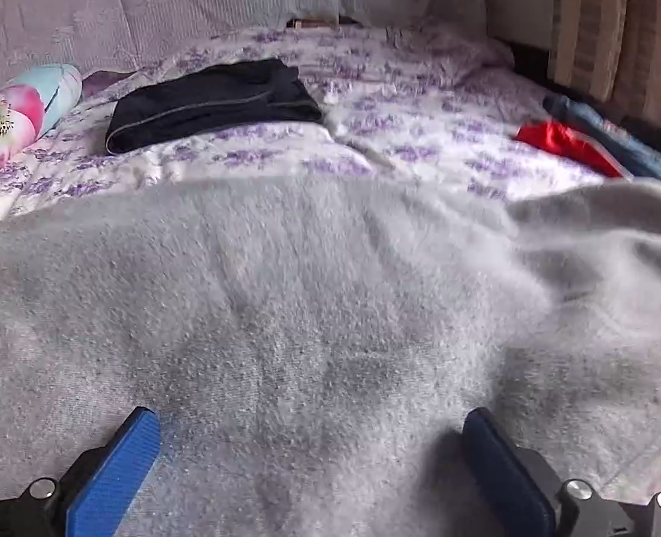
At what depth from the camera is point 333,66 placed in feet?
2.021

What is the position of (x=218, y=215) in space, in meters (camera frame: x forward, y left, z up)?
(0.165, 0.052, 0.025)

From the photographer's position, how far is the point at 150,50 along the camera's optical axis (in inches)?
24.89

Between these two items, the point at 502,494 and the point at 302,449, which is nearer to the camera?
the point at 502,494

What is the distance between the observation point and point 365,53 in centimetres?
67.4

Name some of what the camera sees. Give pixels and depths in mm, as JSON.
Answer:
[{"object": "grey sweatpants", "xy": [254, 337], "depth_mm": 128}, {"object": "folded garment", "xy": [212, 103], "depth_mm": 385}, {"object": "bed", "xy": [422, 115], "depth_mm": 475}]

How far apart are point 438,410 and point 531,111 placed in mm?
682

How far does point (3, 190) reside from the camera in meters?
0.281

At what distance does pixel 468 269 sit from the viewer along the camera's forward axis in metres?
0.162

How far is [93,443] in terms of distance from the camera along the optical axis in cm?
9.3

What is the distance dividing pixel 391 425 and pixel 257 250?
91 millimetres

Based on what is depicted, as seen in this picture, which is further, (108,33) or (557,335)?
(108,33)

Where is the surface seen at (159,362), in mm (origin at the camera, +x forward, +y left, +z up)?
(117, 60, -32)

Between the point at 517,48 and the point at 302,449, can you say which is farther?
the point at 517,48

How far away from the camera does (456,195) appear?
21.6cm

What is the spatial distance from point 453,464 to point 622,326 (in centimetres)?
10.8

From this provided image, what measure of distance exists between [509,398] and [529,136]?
434 millimetres

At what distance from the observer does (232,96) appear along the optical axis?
40.9 centimetres
